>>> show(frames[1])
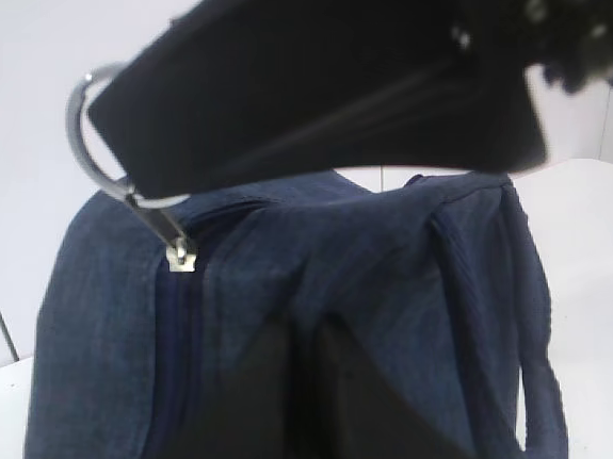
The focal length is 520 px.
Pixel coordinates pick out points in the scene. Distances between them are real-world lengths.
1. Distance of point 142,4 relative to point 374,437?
Approximately 41.5 centimeters
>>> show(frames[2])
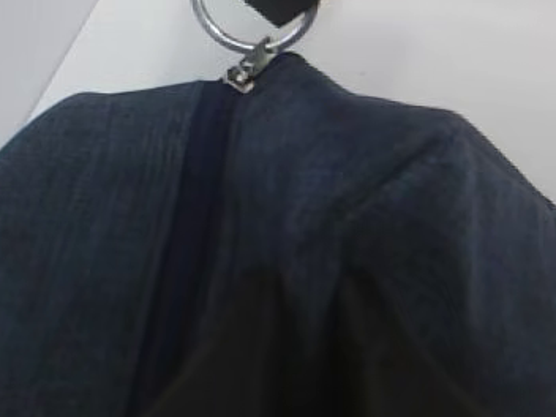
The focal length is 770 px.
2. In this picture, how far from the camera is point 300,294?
Approximately 11.5 centimeters
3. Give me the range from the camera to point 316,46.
Approximately 37.1 centimeters
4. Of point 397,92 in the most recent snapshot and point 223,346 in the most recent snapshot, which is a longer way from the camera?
Point 397,92 in the most recent snapshot
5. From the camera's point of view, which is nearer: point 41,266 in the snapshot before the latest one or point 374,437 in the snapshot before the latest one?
Point 374,437 in the snapshot before the latest one
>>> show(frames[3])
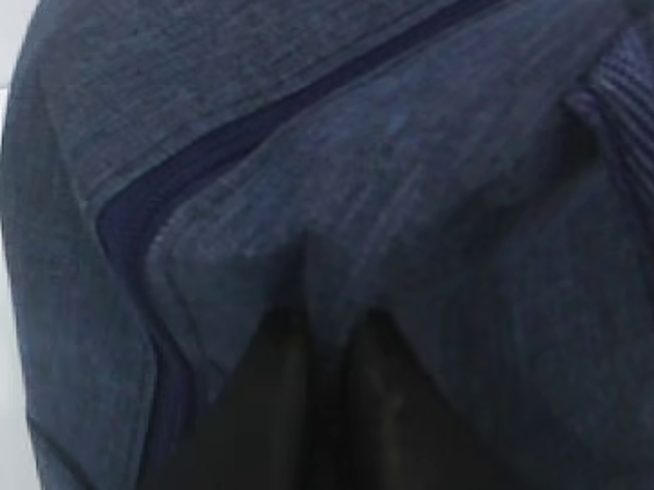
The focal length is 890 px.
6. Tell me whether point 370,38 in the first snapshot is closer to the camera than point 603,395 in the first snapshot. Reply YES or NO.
YES
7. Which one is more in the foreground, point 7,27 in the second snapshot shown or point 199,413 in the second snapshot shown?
Point 199,413 in the second snapshot shown
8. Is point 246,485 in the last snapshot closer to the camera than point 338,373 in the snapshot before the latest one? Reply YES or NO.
YES
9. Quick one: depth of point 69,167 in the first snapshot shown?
Approximately 42.2 centimeters
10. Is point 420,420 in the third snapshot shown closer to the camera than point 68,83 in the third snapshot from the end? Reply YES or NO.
YES
